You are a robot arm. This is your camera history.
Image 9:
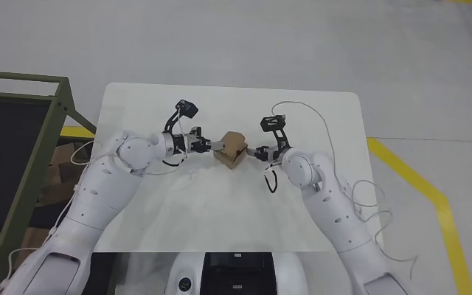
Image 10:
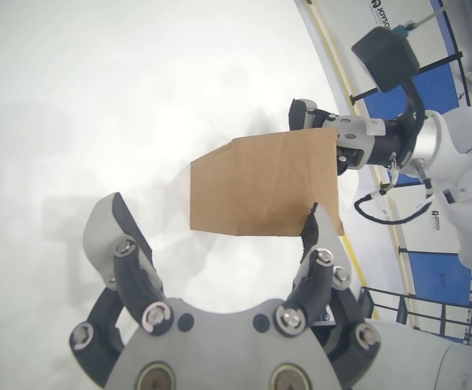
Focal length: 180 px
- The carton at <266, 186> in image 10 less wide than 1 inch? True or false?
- False.
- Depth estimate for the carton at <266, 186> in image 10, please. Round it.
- Approx. 5 inches.
